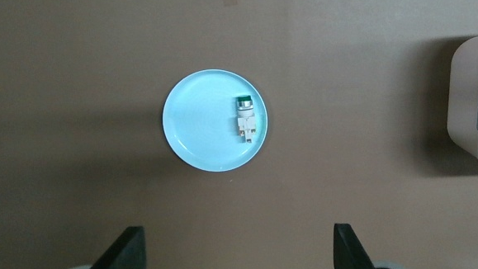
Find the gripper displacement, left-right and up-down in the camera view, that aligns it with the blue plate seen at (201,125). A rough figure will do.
I'd say 10 cm left and 0 cm up.
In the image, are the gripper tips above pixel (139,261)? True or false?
True.
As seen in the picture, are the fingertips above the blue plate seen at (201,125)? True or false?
False.
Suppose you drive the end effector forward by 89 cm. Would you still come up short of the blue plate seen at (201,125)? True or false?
false
